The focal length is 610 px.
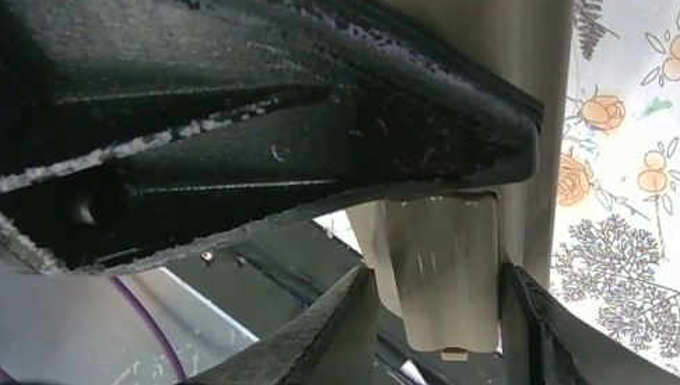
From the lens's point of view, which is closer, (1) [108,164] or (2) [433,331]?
(1) [108,164]

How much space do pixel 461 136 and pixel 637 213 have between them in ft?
0.71

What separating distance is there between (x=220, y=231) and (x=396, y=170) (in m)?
0.03

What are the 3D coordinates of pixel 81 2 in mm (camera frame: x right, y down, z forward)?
(-31, -23, 80)

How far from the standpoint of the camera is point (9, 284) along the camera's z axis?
2.054 feet

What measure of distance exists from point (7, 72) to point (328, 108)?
0.04 meters

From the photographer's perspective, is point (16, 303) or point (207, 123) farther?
point (16, 303)

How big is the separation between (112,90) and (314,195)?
0.03 m

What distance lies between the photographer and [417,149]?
9.3cm

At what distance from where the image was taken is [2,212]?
9.4 cm

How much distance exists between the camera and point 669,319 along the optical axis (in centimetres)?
27.7

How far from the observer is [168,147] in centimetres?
10.1

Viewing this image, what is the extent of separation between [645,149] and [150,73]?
9.17 inches

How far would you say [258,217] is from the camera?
0.10 meters

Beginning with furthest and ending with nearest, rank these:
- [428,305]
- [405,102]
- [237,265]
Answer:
1. [237,265]
2. [428,305]
3. [405,102]

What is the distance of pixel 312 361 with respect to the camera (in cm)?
8.7

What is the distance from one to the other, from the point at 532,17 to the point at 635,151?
8.06 inches

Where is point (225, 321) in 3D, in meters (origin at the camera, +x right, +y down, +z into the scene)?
(-0.082, 0.096, 0.467)

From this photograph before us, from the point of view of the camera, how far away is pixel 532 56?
8.7 cm

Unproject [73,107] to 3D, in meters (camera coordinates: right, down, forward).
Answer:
(-0.038, -0.012, 0.094)

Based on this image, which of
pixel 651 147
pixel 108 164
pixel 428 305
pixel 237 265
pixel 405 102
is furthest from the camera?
pixel 237 265

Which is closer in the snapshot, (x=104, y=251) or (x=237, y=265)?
(x=104, y=251)

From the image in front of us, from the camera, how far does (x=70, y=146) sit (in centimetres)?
9.1
